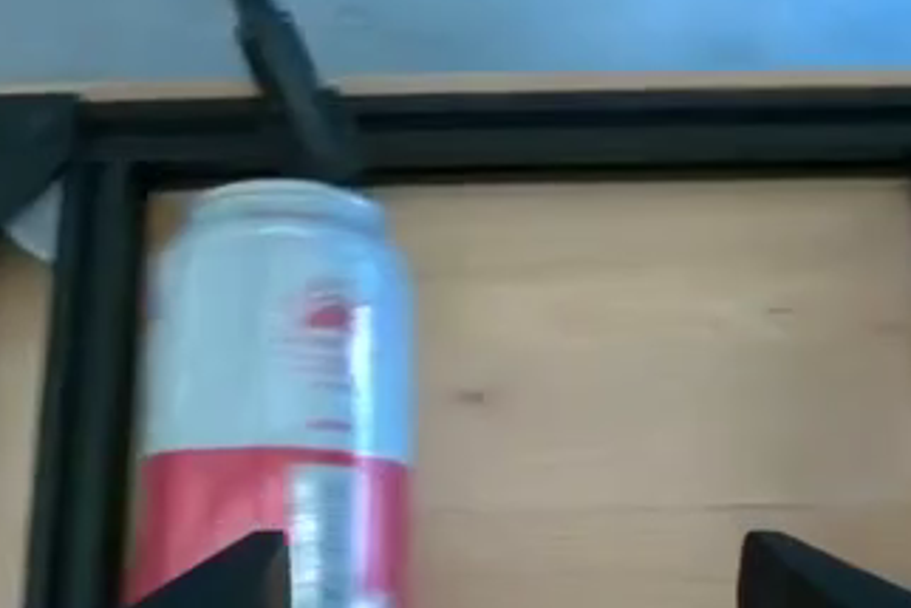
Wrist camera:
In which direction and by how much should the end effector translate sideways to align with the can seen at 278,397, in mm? left 46
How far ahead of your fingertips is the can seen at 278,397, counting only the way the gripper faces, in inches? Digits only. 4.5
